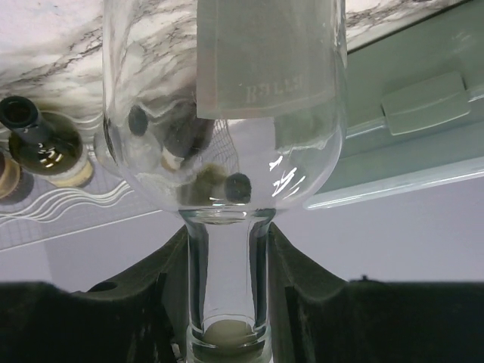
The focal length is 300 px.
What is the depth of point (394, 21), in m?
0.370
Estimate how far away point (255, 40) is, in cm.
8.8
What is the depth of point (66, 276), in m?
0.716
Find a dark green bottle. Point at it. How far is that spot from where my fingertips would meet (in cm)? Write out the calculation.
Where the fingertips would meet: at (232, 222), depth ≈ 14.9 cm
Dark green bottle: at (46, 145), depth ≈ 31.7 cm
Forward = object depth − fingertip depth = 31.7 − 14.9 = 16.8 cm
Right of the fingertips ≈ -20.8 cm
Down from the fingertips ≈ -6.1 cm
Distance = √(forward² + right² + down²) = √(16.8² + (-20.8)² + (-6.1)²) = 27.4 cm
